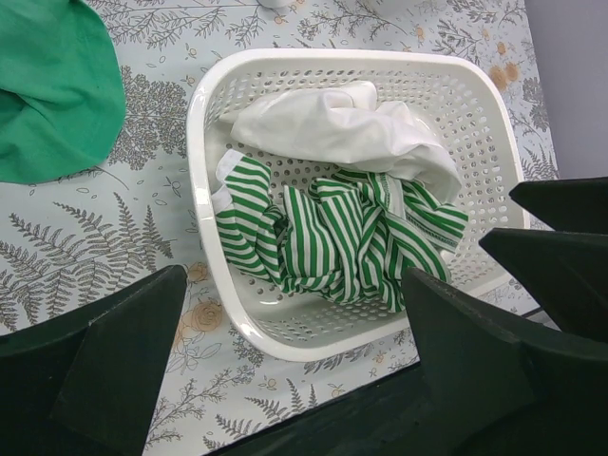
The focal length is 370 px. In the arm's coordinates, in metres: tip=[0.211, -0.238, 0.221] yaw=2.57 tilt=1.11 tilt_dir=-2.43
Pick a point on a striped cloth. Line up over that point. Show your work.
Striped cloth: pixel (340, 241)
Spot straight below the gripper: (212, 281)
Gap right in the picture ≈ 0.095 m
Gap up in the picture ≈ 0.031 m
Picture right, in the arm's axes = (cos(yaw), sin(yaw)) = (cos(2.57), sin(2.57)) = (-0.841, 0.541)
Picture up, in the arm's axes = (-sin(yaw), cos(yaw)) = (-0.541, -0.841)
Move = gap right * picture right + gap up * picture up = 0.095 * (-0.841, 0.541) + 0.031 * (-0.541, -0.841) = (-0.097, 0.025) m
New position = tip + move = (0.211, -0.238) + (-0.097, 0.025) = (0.114, -0.213) m
Distance to move = sqrt((-0.097)^2 + 0.025^2) = 0.100 m
Lined up already (within 0.02 m)? 0.100 >= 0.02, so no
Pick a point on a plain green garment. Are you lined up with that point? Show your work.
Plain green garment: pixel (62, 94)
Spot straight below the gripper: (212, 281)
Gap right in the picture ≈ -0.102 m
Gap up in the picture ≈ 0.142 m
Picture right, in the arm's axes = (cos(yaw), sin(yaw)) = (cos(2.57), sin(2.57)) = (-0.841, 0.541)
Picture up, in the arm's axes = (-sin(yaw), cos(yaw)) = (-0.541, -0.841)
Move = gap right * picture right + gap up * picture up = -0.102 * (-0.841, 0.541) + 0.142 * (-0.541, -0.841) = (0.009, -0.175) m
New position = tip + move = (0.211, -0.238) + (0.009, -0.175) = (0.220, -0.413) m
Distance to move = sqrt(0.009^2 + (-0.175)^2) = 0.175 m
Lined up (within 0.02 m)? 0.175 >= 0.02, so no
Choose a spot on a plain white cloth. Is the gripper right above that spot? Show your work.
Plain white cloth: pixel (338, 125)
Spot straight below the gripper: (212, 281)
Gap right in the picture ≈ 0.097 m
Gap up in the picture ≈ 0.127 m
Picture right, in the arm's axes = (cos(yaw), sin(yaw)) = (cos(2.57), sin(2.57)) = (-0.841, 0.541)
Picture up, in the arm's axes = (-sin(yaw), cos(yaw)) = (-0.541, -0.841)
Move = gap right * picture right + gap up * picture up = 0.097 * (-0.841, 0.541) + 0.127 * (-0.541, -0.841) = (-0.150, -0.054) m
New position = tip + move = (0.211, -0.238) + (-0.150, -0.054) = (0.061, -0.292) m
Distance to move = sqrt((-0.150)^2 + (-0.054)^2) = 0.159 m
Lined up (within 0.02 m)? 0.159 >= 0.02, so no
